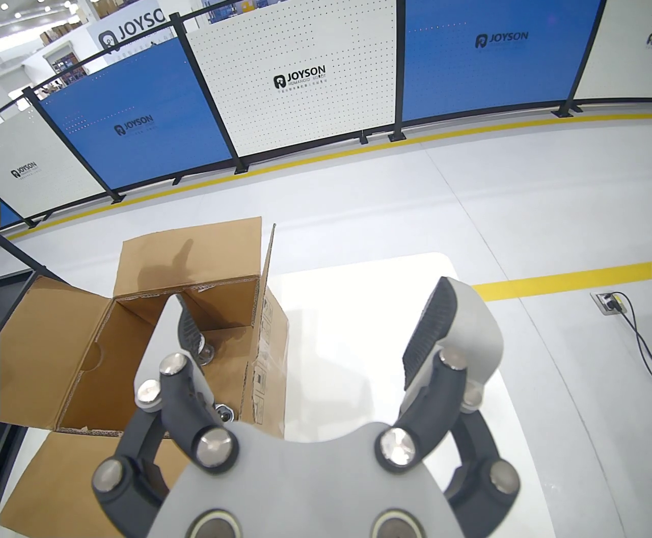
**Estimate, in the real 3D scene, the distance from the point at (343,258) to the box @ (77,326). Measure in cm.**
Roughly 118.0 centimeters.

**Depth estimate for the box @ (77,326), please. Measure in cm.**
Its depth is about 39.5 centimeters.

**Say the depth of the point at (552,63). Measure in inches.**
Estimated at 64.6 inches.

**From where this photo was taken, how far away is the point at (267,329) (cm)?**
About 39.9 centimeters.

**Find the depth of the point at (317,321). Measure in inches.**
I'd say 20.3 inches.

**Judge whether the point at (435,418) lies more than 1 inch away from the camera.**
Yes

